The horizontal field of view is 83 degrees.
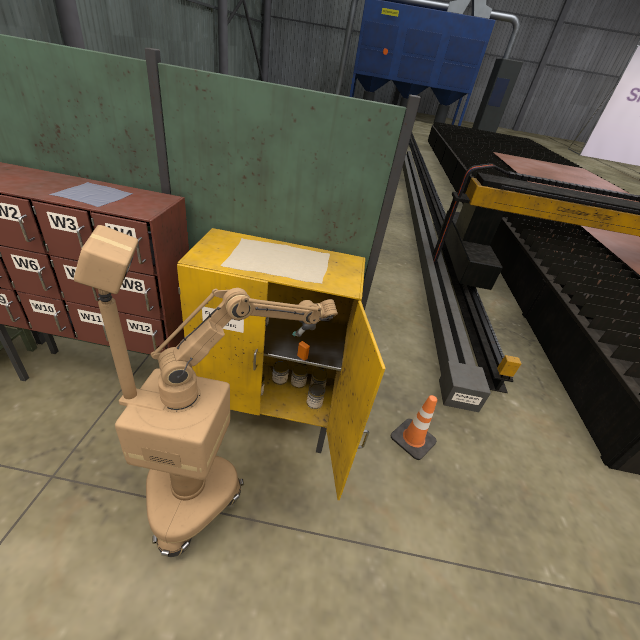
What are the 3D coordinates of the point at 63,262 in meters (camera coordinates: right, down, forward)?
(-1.359, -0.305, 1.920)

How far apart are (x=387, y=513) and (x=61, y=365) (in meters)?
2.603

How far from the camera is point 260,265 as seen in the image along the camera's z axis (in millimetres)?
1821

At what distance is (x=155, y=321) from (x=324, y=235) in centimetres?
108.2

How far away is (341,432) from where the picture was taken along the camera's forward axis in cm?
191.1

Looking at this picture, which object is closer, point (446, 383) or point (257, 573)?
point (257, 573)

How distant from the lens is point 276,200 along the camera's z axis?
197.7 cm

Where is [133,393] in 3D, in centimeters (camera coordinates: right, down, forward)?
(-77.2, 30.4, 150.0)

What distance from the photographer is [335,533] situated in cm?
209.5

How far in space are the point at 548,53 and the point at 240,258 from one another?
2511.4 cm

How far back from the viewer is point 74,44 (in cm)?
774.4

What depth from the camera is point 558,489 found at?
2.533 m

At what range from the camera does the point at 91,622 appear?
1644 millimetres

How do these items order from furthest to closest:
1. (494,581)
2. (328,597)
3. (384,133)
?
(494,581) > (328,597) > (384,133)

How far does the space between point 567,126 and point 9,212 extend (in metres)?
27.083

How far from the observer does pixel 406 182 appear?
827.8 centimetres

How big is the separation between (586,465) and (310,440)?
2096mm

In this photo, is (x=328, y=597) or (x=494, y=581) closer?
(x=328, y=597)

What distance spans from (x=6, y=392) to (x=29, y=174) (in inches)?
60.72

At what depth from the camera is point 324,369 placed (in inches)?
102.46

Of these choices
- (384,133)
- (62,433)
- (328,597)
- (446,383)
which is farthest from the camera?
(446,383)

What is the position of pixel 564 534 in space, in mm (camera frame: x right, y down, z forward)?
(1539, 1350, 2282)

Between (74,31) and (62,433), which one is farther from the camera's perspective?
(74,31)
